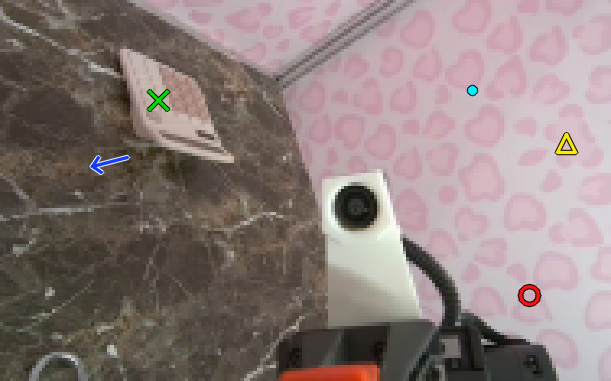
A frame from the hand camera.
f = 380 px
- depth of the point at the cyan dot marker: 0.704 m
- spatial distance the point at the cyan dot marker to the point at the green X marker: 0.552 m
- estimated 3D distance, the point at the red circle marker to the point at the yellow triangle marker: 0.264 m
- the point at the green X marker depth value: 0.475 m
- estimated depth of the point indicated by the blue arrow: 0.394 m
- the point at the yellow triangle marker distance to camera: 0.627 m
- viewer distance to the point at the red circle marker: 0.651 m
